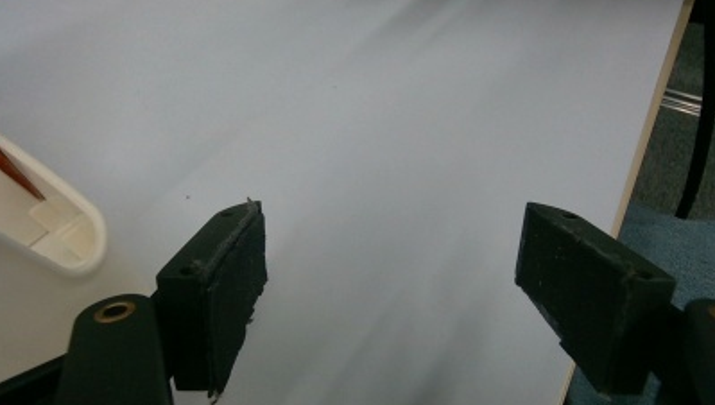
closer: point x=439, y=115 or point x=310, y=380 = point x=310, y=380
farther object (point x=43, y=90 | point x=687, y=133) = point x=687, y=133
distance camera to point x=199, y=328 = 6.7cm
